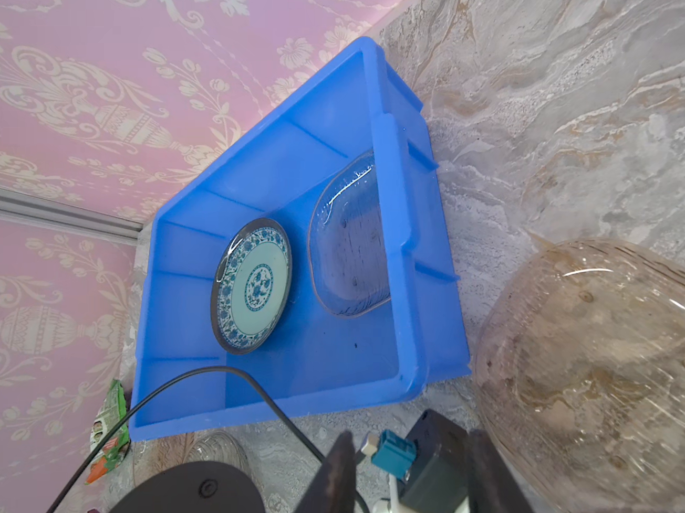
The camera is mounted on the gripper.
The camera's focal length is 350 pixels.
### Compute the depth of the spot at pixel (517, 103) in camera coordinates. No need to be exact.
27 cm

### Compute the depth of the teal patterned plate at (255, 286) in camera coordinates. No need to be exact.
46 cm

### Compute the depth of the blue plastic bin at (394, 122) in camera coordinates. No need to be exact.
23 cm

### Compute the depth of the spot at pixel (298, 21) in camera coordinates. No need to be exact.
44 cm

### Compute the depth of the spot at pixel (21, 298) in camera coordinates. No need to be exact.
76 cm

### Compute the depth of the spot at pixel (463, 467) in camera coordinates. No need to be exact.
8 cm

